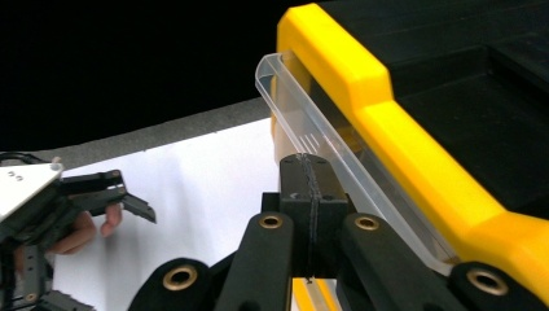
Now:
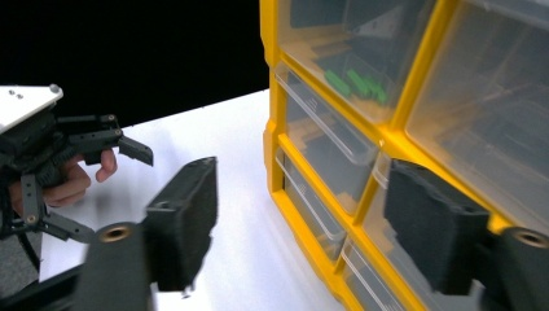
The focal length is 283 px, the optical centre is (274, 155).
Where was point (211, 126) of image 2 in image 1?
[222, 155]
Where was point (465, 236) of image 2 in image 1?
on the gripper
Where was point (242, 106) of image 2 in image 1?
[256, 134]
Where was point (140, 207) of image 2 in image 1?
[148, 252]
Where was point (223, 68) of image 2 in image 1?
[240, 62]
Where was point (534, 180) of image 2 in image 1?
out of view
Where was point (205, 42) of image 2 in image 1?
[223, 36]
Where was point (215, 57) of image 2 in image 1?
[233, 52]
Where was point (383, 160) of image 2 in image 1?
out of view
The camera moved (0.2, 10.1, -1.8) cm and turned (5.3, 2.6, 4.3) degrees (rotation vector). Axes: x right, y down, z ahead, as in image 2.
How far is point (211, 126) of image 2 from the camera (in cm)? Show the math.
Same point in image 1: (222, 155)
Lens distortion: small
With the camera's turn undone = (222, 155) rotated by (-5.3, -2.6, -4.3) degrees = (209, 186)
Parallax in y = 186 - 126 = 60 px
Pixels from centre = 186 - 155 = 31 px
Depth = (focal length × move down - pixels from centre × move ahead) / parallax = (283 × 10.1 - 31 × (-1.8)) / 60 = (2858.3 - (-55.8)) / 60 = 2914.1 / 60 = 48.6 cm
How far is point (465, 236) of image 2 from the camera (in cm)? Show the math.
Same point in image 1: it moves with the camera, so can't triangulate
Estimated depth ≈ 6.8 cm
